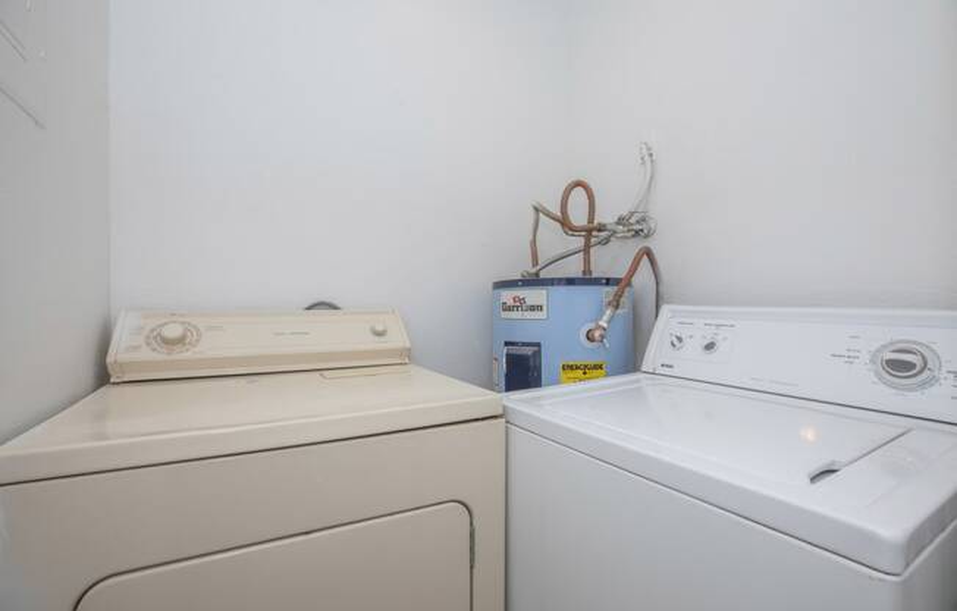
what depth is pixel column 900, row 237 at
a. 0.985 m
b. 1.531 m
a. 0.985 m

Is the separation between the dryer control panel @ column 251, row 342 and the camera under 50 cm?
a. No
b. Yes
a. No

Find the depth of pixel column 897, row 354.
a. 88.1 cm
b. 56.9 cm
a. 88.1 cm

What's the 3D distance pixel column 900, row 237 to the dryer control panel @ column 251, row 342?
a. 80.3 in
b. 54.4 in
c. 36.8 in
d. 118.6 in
b. 54.4 in

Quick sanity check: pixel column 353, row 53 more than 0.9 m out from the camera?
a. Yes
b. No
a. Yes

